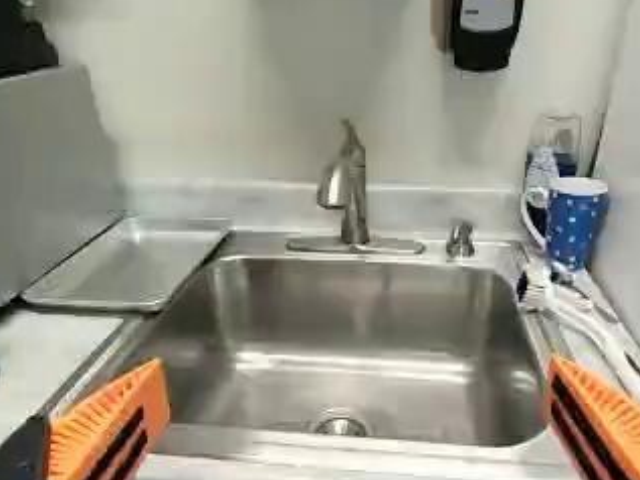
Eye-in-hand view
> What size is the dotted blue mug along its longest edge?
about 15.1 centimetres
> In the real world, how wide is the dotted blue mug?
about 7.6 centimetres
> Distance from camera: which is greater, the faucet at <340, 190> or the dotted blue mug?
the dotted blue mug
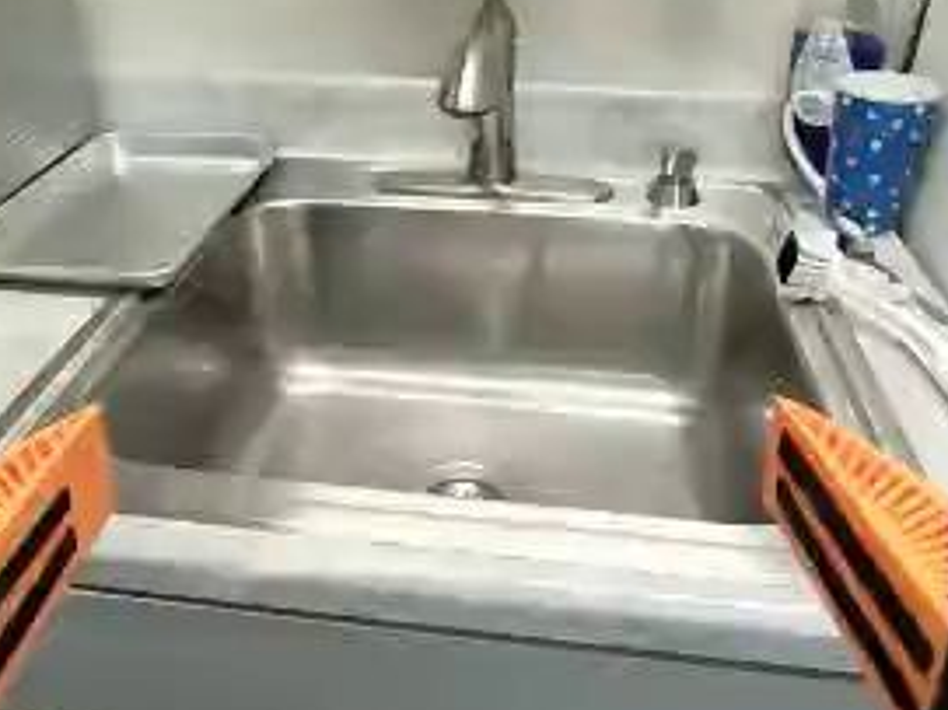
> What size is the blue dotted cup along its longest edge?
about 15.4 centimetres
